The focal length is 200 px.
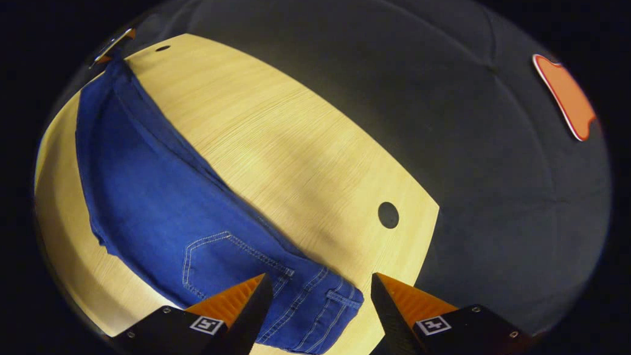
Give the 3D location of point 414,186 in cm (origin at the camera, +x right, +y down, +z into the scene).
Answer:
(22.3, 2.0, 39.7)

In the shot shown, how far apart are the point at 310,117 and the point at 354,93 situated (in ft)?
0.320

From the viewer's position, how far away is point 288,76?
1.265 feet

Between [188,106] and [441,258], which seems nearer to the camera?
[188,106]

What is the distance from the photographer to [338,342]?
0.188m

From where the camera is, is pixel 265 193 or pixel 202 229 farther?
pixel 265 193

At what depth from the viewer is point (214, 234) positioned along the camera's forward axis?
19.8 cm

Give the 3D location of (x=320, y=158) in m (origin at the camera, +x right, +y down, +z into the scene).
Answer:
(0.008, -0.035, 0.319)

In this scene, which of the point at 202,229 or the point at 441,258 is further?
the point at 441,258

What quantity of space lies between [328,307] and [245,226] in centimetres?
16.9

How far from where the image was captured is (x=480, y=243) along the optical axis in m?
0.303

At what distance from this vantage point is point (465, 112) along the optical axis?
0.209m

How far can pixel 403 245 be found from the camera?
316 mm

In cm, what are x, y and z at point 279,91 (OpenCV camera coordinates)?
(-7.1, -19.8, 35.3)

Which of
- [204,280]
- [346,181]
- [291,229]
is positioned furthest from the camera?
[346,181]

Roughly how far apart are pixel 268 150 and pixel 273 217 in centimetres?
11.4

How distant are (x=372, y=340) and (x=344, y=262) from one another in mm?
184

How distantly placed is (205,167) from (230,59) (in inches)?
12.99

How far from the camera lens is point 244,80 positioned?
33.0 cm

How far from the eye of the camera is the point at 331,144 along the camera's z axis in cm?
34.3

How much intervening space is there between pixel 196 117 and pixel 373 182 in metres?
0.335

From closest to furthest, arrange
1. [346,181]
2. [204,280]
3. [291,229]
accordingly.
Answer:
1. [204,280]
2. [291,229]
3. [346,181]

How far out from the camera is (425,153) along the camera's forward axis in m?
0.330
